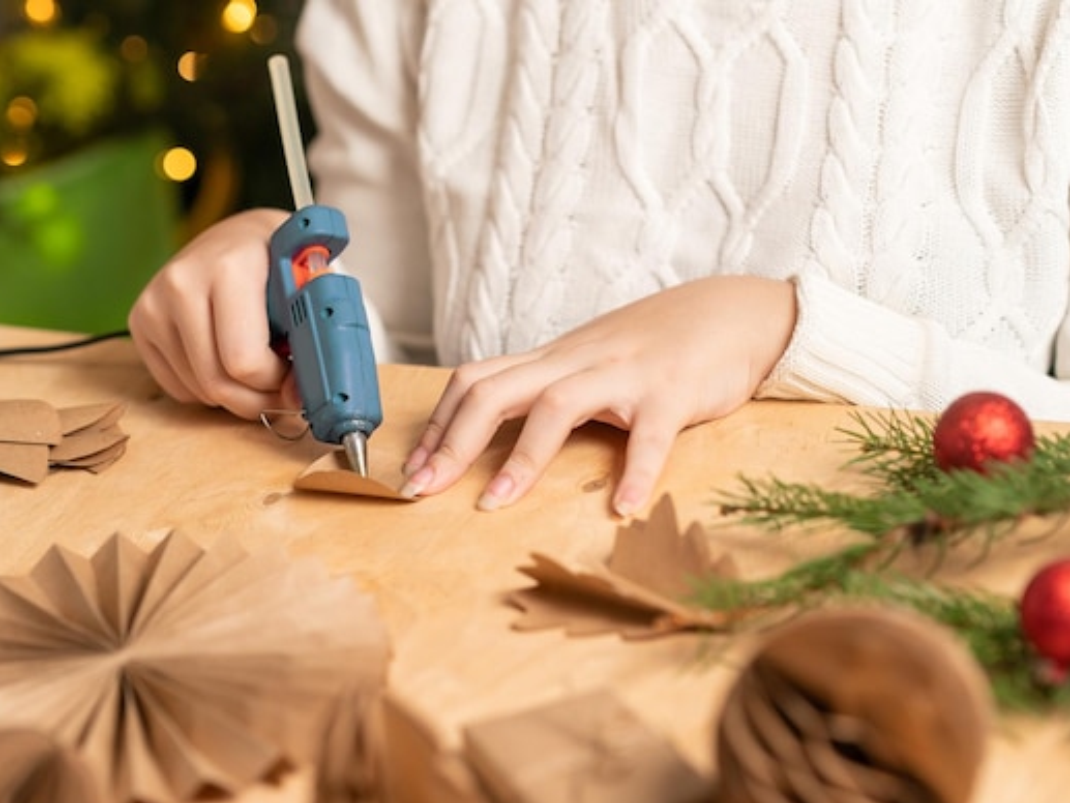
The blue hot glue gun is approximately 42 millimeters in width.
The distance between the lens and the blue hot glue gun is 979 millimeters.
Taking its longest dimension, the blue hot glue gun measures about 193 millimeters.
